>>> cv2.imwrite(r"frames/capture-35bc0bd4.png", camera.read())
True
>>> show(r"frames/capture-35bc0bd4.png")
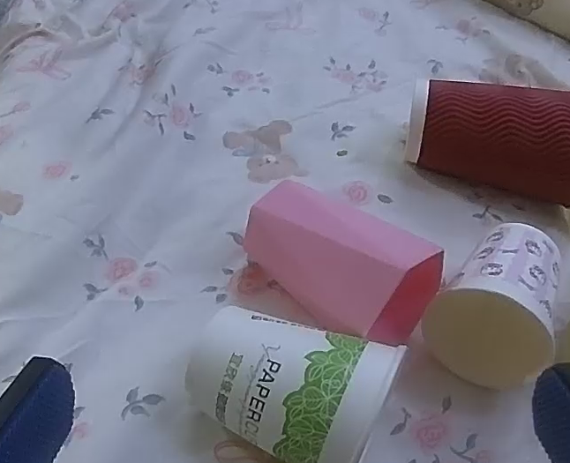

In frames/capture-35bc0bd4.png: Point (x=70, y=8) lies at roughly 46 cm from the camera.
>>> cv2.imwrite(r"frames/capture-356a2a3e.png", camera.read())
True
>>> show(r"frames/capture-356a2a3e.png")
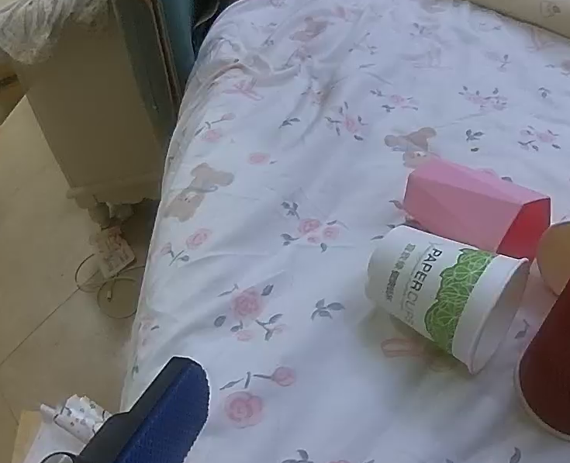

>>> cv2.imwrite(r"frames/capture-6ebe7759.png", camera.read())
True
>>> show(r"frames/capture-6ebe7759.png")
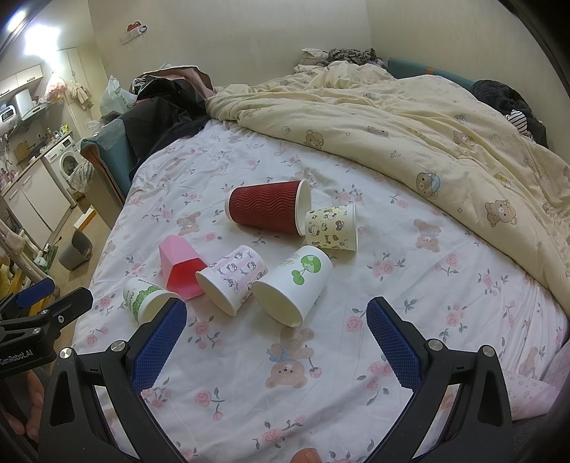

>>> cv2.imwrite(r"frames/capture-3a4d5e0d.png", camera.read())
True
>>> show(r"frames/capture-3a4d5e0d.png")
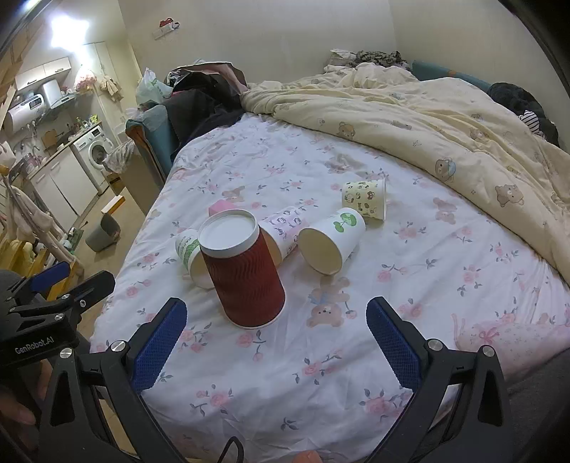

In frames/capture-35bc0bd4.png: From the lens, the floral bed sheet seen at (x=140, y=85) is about 40 cm away.
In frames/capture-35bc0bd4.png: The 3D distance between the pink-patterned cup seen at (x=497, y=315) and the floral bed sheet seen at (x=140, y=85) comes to 31 cm.
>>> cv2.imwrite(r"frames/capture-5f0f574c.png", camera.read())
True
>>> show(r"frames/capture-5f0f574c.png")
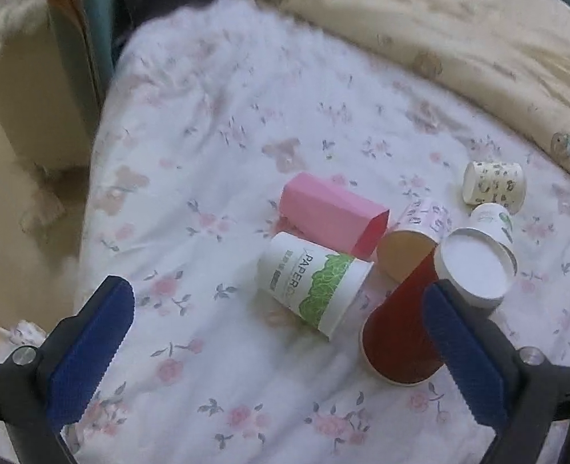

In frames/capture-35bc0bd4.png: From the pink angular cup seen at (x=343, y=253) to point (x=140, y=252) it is 13 cm.
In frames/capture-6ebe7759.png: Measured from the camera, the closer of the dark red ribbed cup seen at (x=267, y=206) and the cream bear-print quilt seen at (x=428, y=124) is the dark red ribbed cup.
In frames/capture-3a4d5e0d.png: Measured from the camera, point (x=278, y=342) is 23 cm away.
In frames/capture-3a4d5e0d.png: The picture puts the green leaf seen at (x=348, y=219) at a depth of 28 cm.
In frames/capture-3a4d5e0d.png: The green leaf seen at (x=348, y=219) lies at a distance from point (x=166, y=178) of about 60 cm.
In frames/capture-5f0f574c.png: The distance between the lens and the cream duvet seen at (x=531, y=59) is 57 cm.
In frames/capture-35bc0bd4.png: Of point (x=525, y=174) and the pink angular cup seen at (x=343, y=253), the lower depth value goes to the pink angular cup seen at (x=343, y=253).
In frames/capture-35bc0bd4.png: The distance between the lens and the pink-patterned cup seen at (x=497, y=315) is 24 cm.
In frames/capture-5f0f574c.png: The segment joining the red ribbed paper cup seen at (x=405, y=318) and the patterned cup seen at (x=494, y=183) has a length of 24 cm.
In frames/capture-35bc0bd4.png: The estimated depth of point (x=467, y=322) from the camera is 25 cm.
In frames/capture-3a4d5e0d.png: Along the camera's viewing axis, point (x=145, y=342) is 7 cm out.
